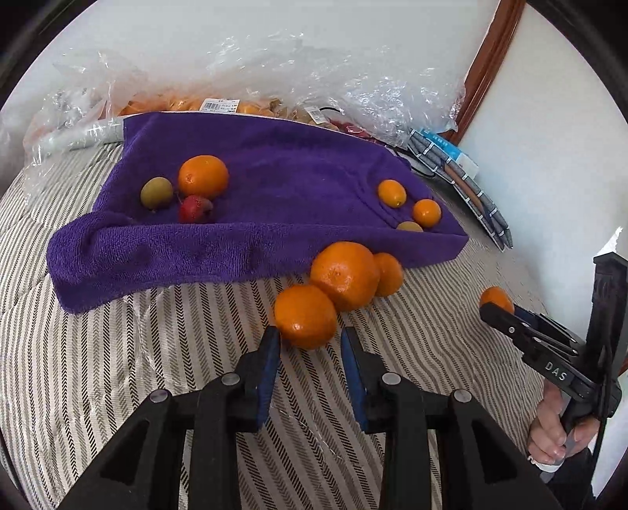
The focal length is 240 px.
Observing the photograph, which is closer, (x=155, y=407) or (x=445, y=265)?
(x=155, y=407)

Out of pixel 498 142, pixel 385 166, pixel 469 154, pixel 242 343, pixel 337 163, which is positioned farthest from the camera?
pixel 469 154

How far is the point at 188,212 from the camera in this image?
0.449ft

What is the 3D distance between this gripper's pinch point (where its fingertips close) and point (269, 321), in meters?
0.02

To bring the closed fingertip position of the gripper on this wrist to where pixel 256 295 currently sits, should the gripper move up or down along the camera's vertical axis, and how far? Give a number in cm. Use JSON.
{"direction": "up", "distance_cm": 2.1}

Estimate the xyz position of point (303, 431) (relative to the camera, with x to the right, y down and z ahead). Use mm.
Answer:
(-3, 78, 99)

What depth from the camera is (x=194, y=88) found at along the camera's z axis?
0.26m

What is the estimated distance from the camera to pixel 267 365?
0.277 ft

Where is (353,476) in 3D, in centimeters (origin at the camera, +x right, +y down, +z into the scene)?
(2.2, 10.4, 8.8)

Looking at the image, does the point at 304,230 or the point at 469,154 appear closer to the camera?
the point at 304,230

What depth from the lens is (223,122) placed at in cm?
22.6

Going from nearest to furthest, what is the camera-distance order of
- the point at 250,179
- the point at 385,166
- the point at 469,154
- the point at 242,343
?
1. the point at 242,343
2. the point at 250,179
3. the point at 385,166
4. the point at 469,154

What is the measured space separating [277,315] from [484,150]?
74.2 cm

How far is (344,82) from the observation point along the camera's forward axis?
332mm

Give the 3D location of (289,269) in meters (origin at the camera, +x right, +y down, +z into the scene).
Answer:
(-0.013, -0.001, 0.147)

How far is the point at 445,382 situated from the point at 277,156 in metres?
0.27

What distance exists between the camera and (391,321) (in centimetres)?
16.3

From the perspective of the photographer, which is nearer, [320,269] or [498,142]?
[320,269]

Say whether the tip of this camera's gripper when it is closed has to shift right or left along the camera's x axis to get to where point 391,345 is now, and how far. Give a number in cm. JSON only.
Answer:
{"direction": "right", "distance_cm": 5.5}

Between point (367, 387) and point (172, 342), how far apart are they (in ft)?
0.31

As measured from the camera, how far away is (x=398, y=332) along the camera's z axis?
0.522ft

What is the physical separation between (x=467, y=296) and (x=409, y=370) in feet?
0.44

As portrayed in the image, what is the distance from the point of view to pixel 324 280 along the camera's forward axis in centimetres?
13.0

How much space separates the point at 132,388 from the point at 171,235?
0.261 ft

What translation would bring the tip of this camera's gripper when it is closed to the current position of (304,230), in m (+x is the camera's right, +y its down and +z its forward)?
(-0.003, -0.058, 0.005)

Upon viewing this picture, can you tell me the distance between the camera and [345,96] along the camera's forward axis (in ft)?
1.11

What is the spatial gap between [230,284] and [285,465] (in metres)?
0.11
